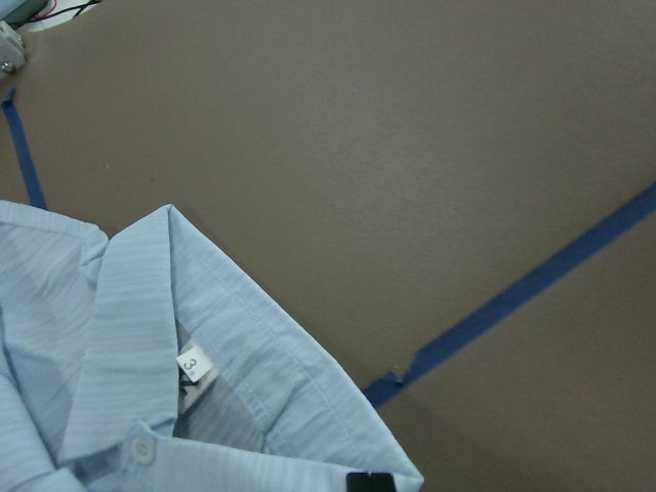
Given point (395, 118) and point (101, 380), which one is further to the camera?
point (395, 118)

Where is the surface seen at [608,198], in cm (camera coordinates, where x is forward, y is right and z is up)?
(21.2, 12.5, 2.1)

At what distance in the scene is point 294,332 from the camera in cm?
20.6

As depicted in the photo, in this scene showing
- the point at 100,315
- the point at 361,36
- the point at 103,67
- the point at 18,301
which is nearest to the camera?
the point at 100,315

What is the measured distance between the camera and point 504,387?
0.614 ft

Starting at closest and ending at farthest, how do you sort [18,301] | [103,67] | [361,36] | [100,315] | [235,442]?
1. [235,442]
2. [100,315]
3. [18,301]
4. [361,36]
5. [103,67]

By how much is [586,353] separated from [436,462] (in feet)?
0.239

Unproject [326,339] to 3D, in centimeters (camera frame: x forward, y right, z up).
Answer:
(21.8, -0.1, -4.4)

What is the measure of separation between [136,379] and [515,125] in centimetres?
22.1

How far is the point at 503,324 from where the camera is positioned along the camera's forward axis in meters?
0.198

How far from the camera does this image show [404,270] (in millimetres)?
222

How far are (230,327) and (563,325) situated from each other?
0.143 metres

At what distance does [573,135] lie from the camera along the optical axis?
231 mm

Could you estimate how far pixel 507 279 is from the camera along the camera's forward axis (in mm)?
207

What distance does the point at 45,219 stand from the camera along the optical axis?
11.20 inches

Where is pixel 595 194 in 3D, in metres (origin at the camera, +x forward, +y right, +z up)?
(0.215, 0.121, 0.023)

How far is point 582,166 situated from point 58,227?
11.26 inches

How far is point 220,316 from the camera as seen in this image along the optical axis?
0.221 metres

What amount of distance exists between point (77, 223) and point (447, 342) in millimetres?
219

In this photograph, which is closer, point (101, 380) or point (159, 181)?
point (101, 380)

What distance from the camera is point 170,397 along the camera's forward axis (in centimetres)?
20.6

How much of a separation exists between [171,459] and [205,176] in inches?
6.37

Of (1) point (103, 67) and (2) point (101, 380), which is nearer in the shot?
(2) point (101, 380)
